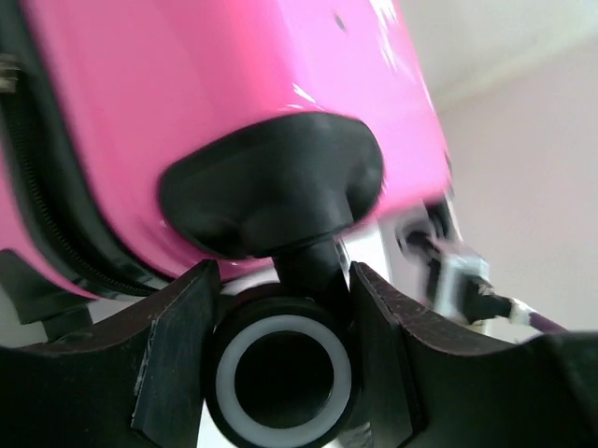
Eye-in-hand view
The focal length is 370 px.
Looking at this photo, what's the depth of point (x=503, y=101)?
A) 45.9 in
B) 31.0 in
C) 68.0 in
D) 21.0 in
B) 31.0 in

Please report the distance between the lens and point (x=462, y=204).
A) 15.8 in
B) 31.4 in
B) 31.4 in

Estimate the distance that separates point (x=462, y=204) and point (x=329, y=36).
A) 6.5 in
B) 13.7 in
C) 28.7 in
C) 28.7 in

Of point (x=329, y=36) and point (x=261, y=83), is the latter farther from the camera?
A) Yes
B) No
B) No

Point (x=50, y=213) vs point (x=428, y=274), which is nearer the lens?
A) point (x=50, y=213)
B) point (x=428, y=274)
A) point (x=50, y=213)

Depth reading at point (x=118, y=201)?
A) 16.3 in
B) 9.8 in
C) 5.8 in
C) 5.8 in

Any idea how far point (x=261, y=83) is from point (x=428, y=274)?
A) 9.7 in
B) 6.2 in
B) 6.2 in

